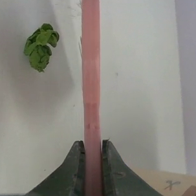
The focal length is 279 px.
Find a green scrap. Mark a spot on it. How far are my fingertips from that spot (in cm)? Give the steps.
Where the fingertips would meet: pixel (92, 145), depth: about 14.9 cm
Green scrap: pixel (40, 46), depth: about 24.8 cm
Ahead = object depth - fingertip depth = 24.8 - 14.9 = 9.9 cm
Right of the fingertips: about -4.7 cm
Down from the fingertips: about -7.6 cm
Total distance = sqrt(ahead^2 + right^2 + down^2) = sqrt(9.9^2 + (-4.7)^2 + (-7.6)^2) = 13.3 cm
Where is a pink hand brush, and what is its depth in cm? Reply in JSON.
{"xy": [91, 53], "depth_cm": 12.5}
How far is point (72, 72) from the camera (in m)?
0.303
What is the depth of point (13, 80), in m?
0.249
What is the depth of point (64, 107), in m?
0.296
